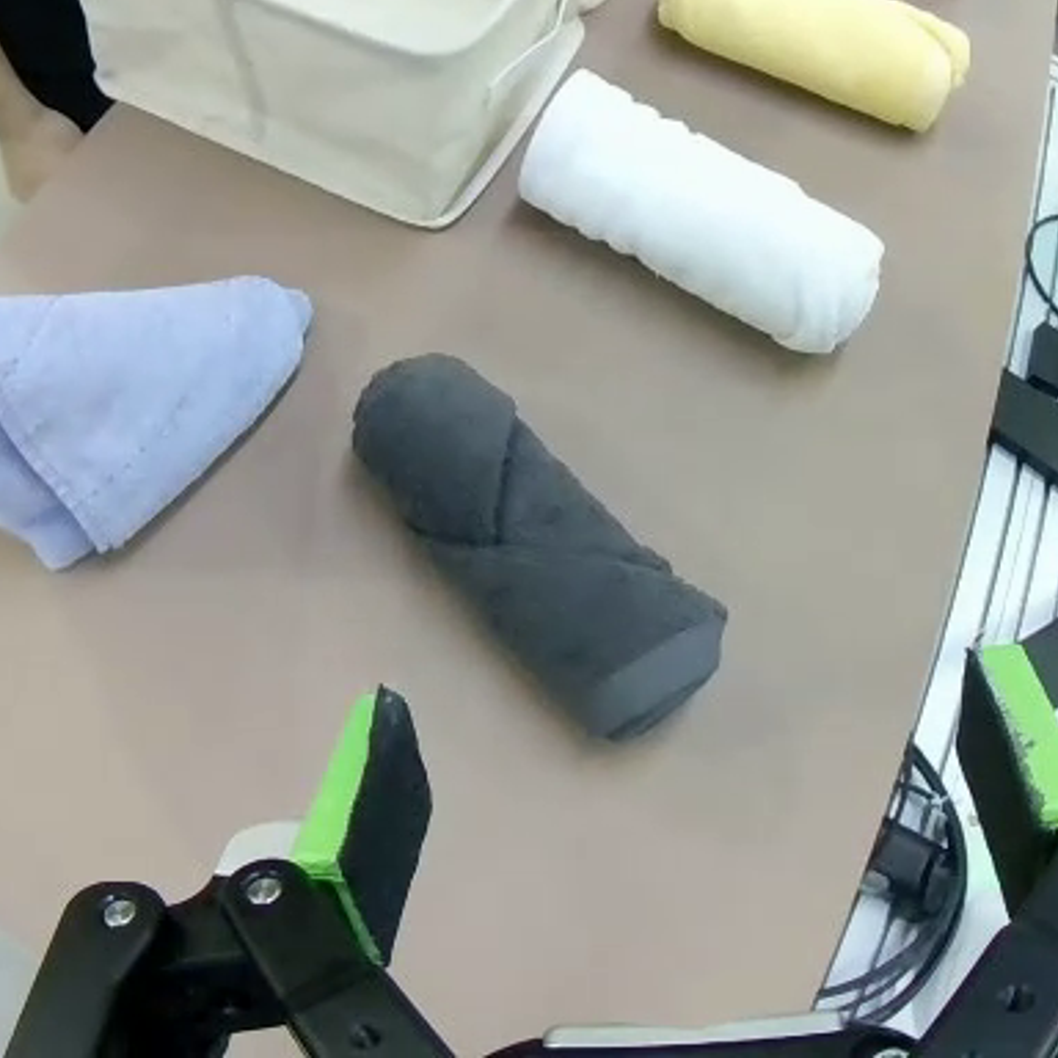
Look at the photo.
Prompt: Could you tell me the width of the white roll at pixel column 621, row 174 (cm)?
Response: 8.0 centimeters

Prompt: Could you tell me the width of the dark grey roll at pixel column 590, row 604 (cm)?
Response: 7.1 centimeters

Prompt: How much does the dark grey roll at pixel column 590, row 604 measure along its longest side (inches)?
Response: 8.1 inches

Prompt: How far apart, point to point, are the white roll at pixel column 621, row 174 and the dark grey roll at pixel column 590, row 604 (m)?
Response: 0.243 meters

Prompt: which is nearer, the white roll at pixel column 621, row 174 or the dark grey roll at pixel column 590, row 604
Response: The dark grey roll

